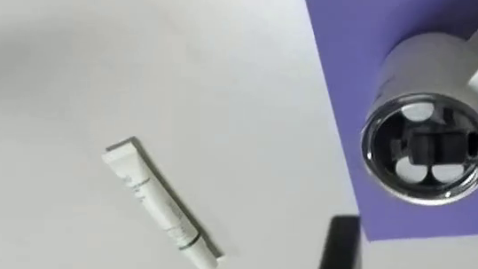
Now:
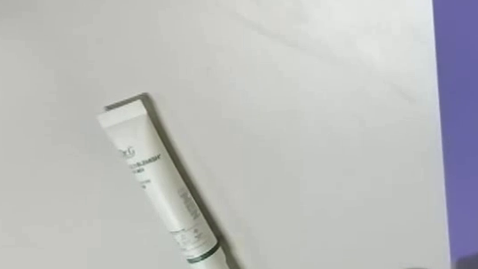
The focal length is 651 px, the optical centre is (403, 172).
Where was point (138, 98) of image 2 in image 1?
[129, 141]
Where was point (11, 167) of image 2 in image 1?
[40, 195]
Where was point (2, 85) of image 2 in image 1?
[28, 139]
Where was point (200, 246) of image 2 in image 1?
[186, 237]
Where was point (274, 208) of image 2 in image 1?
[235, 205]
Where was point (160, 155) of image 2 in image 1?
[149, 179]
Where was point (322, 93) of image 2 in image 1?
[258, 126]
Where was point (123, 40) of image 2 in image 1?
[114, 102]
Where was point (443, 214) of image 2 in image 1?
[353, 198]
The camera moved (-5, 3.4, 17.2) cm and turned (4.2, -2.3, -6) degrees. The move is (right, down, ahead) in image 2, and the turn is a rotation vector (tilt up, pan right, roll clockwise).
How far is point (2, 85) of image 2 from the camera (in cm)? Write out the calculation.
Same point in image 1: (28, 139)
Lens distortion: small
With the camera's turn undone = (28, 139) rotated by (-4.2, 2.3, 6) degrees = (66, 150)
Parallax in y = 150 − 85 = 65 px
Pixels from centre = 150 − 172 = -22 px
Depth = (focal length × move down − pixels from centre × move ahead) ÷ parallax = (651 × 3.4 − (-22) × 17.2) ÷ 65 = (2213.4 − (-378.4)) ÷ 65 = 2591.8 ÷ 65 = 39.9 cm
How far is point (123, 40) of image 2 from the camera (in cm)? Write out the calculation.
Same point in image 1: (114, 102)
Lens distortion: small
With the camera's turn undone = (114, 102) rotated by (-4.2, 2.3, 6) degrees = (153, 123)
Parallax in y = 123 − 40 = 83 px
Pixels from centre = 123 − 172 = -49 px
Depth = (focal length × move down − pixels from centre × move ahead) ÷ parallax = (651 × 3.4 − (-49) × 17.2) ÷ 83 = (2213.4 − (-842.8)) ÷ 83 = 3056.2 ÷ 83 = 36.8 cm
